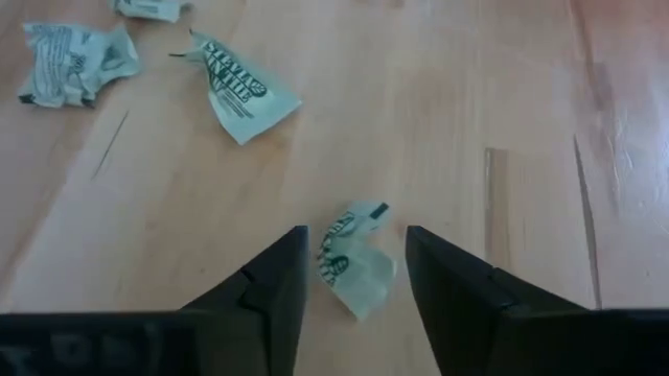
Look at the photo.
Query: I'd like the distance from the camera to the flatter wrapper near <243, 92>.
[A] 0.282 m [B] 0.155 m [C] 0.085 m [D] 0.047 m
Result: B
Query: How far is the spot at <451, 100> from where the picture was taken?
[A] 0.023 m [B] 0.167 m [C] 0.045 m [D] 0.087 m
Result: B
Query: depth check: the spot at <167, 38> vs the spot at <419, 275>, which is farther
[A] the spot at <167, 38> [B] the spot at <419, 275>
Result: A
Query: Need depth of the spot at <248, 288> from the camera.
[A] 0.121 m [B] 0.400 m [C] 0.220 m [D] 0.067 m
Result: D
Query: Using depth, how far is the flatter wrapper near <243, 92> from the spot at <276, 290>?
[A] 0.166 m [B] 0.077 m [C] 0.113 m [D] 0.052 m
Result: C
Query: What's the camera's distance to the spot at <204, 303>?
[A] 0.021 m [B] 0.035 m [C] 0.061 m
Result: C
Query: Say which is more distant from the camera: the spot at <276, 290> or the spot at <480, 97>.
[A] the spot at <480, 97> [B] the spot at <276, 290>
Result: A
